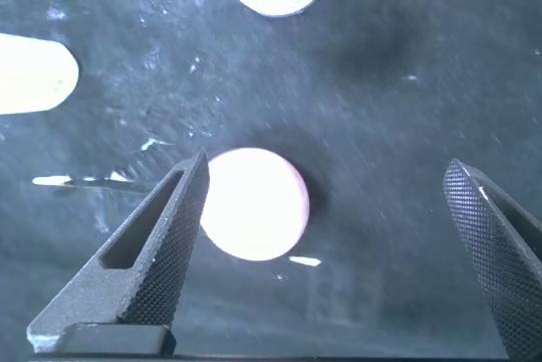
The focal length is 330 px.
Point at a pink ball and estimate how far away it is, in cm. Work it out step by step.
Pixel: (256, 206)
Opposite edges: (248, 260), (264, 150)
Size in pixels = sqrt((264 - 248)**2 + (260 - 150)**2) = 111 px
Actual size ~ 6.5 cm
Distance from the camera = focal length * actual size / size in pixels = 330 * 6.5 / 111 = 19.3 cm
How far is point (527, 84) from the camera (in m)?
0.17
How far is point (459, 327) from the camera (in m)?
0.22
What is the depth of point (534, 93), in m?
0.17
